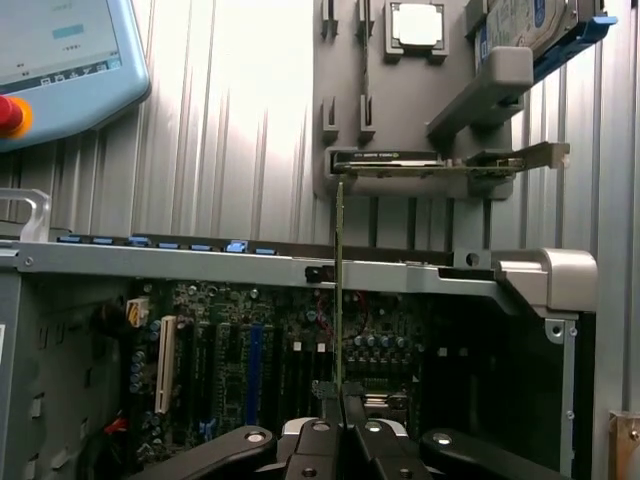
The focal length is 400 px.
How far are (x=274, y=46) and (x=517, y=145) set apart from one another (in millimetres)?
277

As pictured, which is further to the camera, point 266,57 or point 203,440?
point 266,57

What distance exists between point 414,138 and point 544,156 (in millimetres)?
135

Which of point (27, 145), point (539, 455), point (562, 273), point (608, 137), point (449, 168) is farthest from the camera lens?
point (608, 137)

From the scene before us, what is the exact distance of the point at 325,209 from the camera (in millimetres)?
399

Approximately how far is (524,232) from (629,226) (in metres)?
0.120

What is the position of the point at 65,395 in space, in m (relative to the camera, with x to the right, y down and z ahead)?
(-0.180, 0.107, 0.276)

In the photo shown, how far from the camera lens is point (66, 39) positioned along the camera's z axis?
35.8cm

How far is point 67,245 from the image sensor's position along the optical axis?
0.222 meters

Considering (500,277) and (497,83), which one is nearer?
(500,277)

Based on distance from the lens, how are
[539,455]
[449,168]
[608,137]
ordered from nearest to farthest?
[539,455] < [449,168] < [608,137]

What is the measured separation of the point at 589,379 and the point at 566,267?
0.068 metres

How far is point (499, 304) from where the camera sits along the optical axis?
250 millimetres

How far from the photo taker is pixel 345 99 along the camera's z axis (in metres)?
0.399

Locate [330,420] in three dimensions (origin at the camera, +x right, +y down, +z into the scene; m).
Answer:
(0.003, 0.047, 0.106)

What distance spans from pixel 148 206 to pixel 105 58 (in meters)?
0.140

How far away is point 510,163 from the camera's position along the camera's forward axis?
32.9 cm

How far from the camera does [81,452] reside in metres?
0.299

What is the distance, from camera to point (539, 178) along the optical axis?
1.369ft

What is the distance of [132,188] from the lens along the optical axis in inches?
15.32

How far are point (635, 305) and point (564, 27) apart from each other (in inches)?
12.18

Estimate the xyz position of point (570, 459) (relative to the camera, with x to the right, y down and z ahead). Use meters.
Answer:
(0.151, 0.129, 0.234)

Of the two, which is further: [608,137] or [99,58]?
[608,137]
